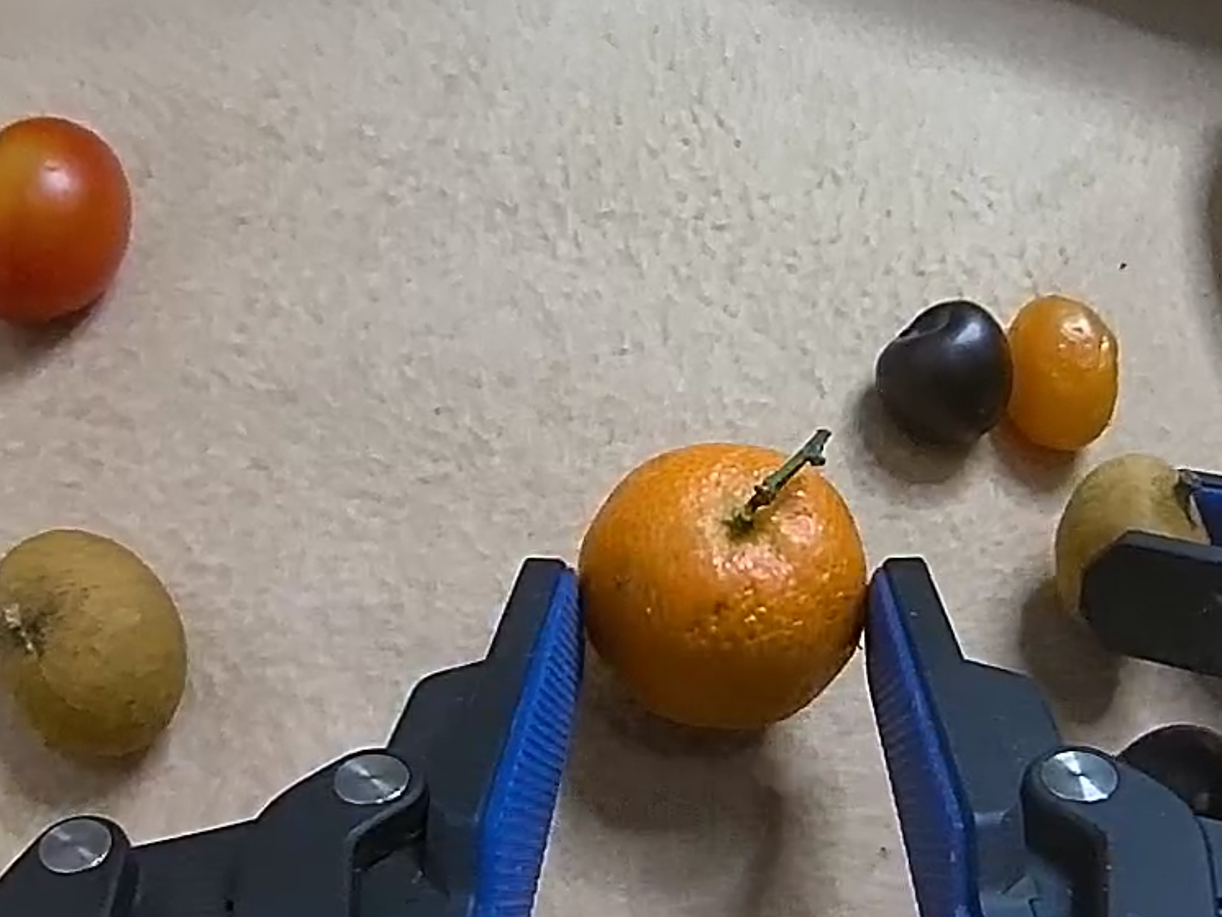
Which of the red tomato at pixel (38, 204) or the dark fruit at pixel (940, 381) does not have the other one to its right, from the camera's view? the dark fruit
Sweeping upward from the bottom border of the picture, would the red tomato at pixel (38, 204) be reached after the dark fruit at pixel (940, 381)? yes
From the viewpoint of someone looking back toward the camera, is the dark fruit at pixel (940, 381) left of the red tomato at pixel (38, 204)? yes
